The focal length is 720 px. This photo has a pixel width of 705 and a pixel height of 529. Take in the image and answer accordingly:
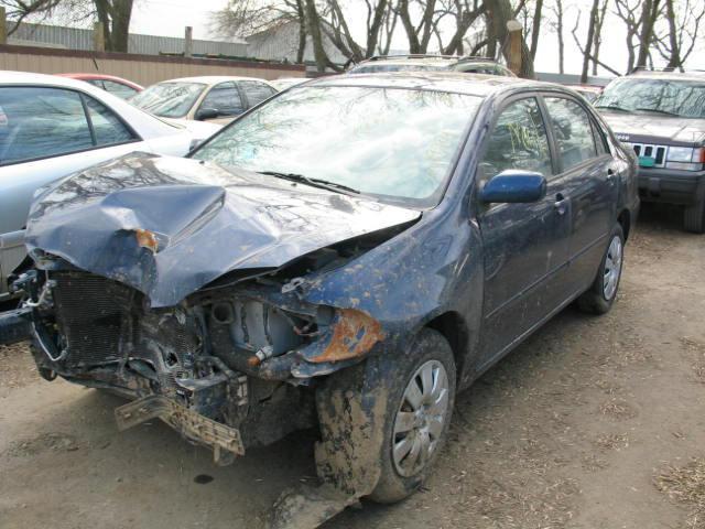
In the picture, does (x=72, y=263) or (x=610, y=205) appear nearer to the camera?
(x=72, y=263)

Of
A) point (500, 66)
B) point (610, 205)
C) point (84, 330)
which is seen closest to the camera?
point (84, 330)

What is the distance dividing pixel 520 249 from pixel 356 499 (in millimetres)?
1587

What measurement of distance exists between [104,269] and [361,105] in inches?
71.9

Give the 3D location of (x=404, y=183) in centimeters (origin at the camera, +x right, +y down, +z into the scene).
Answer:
(25, -38, 340)

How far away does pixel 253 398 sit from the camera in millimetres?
2727

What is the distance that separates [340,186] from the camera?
3.41 meters

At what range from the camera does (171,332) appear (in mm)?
2730

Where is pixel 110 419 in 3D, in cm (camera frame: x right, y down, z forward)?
(-125, 80, 371)

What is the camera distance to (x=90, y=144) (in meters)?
5.08

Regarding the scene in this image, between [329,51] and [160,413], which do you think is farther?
[329,51]

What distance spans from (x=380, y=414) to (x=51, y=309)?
149 cm

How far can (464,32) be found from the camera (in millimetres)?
27531

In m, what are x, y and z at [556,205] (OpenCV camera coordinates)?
(1.17, -0.34, 4.12)

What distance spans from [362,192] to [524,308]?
1.21 m

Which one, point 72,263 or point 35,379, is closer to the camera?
point 72,263

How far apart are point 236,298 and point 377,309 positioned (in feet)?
1.71

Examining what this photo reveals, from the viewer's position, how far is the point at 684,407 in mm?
4188

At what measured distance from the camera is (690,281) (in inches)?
263

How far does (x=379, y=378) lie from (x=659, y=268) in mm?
5252

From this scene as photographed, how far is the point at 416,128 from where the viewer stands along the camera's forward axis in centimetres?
369

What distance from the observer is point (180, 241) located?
2662 mm

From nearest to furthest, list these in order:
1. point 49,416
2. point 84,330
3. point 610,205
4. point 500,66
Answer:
point 84,330
point 49,416
point 610,205
point 500,66
